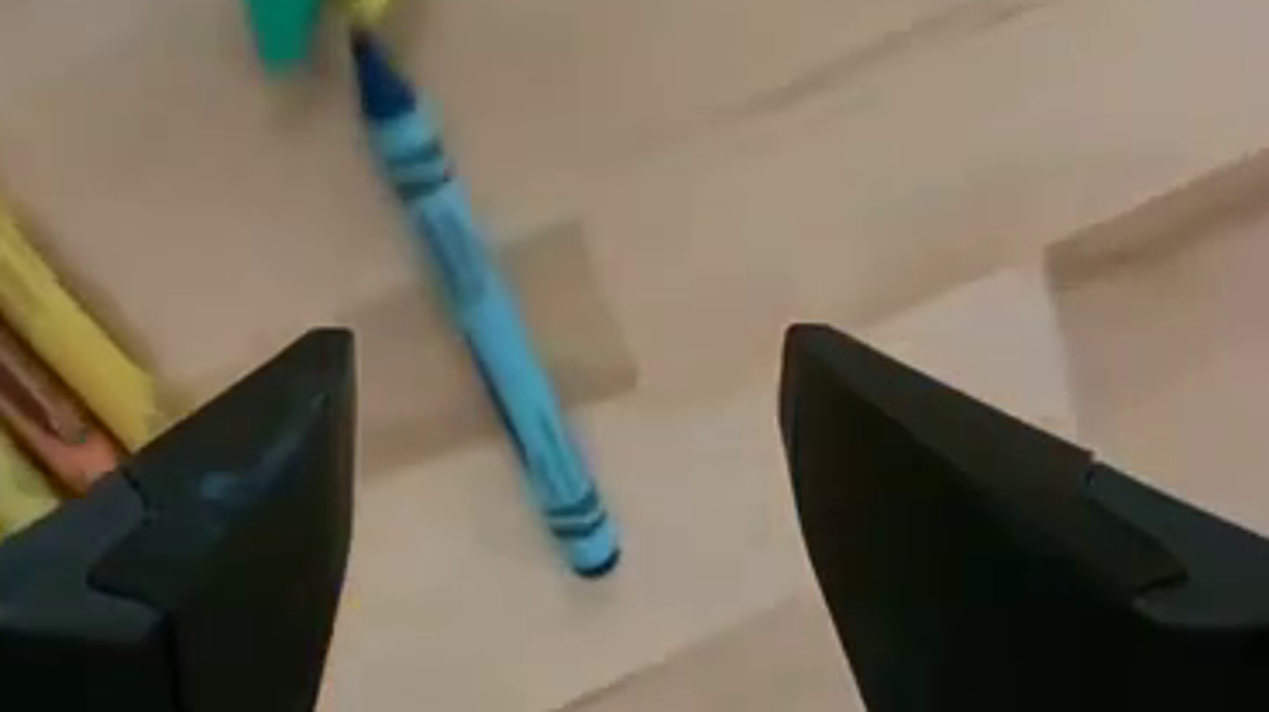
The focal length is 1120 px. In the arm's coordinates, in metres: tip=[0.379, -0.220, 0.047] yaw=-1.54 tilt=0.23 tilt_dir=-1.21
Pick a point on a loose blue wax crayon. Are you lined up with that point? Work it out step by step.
Loose blue wax crayon: pixel (472, 300)
Spot straight below the gripper: (470, 229)
Error right in the picture ≈ 0.001 m
Error up in the picture ≈ -0.010 m
Picture right, in the arm's axes = (cos(yaw), sin(yaw)) = (cos(-1.54), sin(-1.54)) = (0.031, -1.000)
Picture up, in the arm's axes = (-sin(yaw), cos(yaw)) = (1.000, 0.031)
Move = error right × picture right + error up × picture up = 0.001 × (0.031, -1.000) + (-0.010) × (1.000, 0.031) = (-0.010, -0.001) m
Goal = tip + move = (0.379, -0.220) + (-0.010, -0.001) = (0.369, -0.221) m
Distance to move = √((-0.010)² + (-0.001)²) = 0.010 m
Lined up (within 0.02 m)? 0.010 < 0.02, so yes
